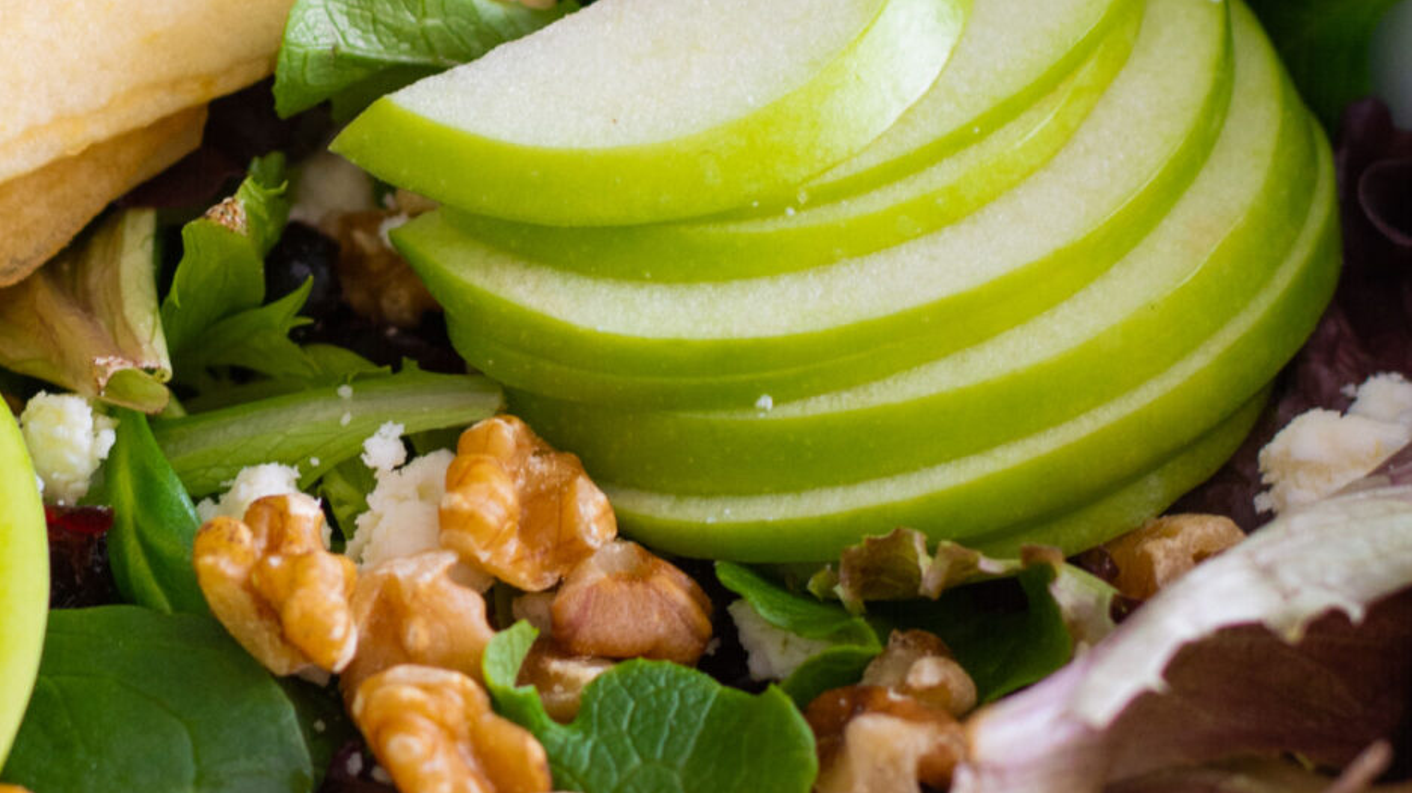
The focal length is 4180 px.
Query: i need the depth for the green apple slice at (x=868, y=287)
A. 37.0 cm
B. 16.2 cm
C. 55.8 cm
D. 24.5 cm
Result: A
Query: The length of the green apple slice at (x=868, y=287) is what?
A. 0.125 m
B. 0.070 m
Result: B
